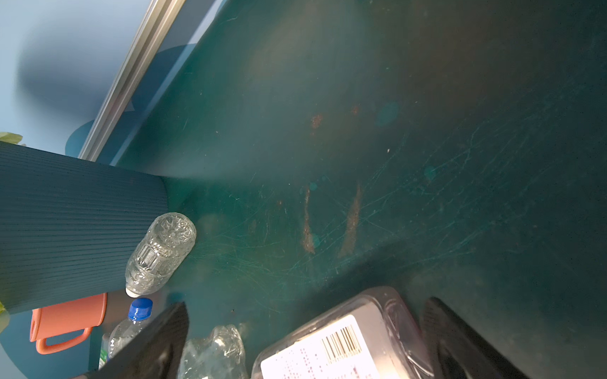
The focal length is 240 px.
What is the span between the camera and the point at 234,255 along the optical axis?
0.944 ft

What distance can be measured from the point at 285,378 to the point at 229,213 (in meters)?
0.183

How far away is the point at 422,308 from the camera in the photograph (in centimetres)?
15.9

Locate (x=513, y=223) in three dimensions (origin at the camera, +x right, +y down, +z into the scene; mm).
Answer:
(115, 17, 135)

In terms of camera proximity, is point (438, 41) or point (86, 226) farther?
point (86, 226)

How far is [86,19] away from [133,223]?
0.317m

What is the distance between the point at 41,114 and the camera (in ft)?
1.619

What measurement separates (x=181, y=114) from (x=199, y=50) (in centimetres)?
11.5

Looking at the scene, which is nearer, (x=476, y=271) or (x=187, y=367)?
(x=476, y=271)

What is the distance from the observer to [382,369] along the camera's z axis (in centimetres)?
13.3

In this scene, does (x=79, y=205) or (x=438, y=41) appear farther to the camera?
(x=79, y=205)

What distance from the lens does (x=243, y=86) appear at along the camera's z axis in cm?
31.6

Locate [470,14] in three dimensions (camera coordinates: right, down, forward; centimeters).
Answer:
(11.1, -10.9, 15.7)

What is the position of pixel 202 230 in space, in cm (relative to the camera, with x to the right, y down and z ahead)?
(-14.6, 5.3, 34.2)

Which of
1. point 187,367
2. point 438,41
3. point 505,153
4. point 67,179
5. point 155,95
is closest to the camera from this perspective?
point 505,153

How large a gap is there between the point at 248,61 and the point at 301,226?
22.7 centimetres

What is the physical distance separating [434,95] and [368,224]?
97 mm

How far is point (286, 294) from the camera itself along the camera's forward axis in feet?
0.758

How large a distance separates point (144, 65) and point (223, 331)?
1.344 feet

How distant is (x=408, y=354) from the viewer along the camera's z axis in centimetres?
14.1

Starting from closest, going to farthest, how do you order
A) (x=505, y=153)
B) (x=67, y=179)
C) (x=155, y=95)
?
(x=505, y=153), (x=67, y=179), (x=155, y=95)

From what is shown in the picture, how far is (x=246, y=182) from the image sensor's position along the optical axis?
290 millimetres

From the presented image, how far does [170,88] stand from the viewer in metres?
0.494
